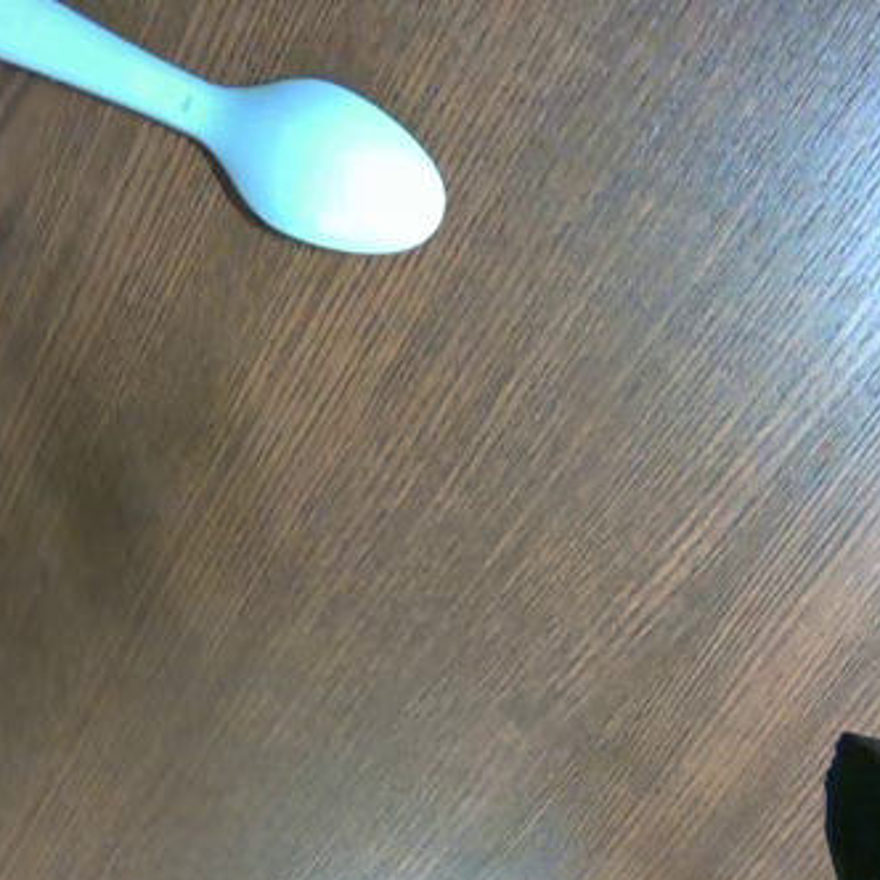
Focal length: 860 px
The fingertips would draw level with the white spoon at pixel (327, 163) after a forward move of 0.128 m.
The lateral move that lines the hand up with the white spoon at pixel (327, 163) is 0.010 m to the left.
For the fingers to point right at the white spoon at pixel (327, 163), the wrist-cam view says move up.
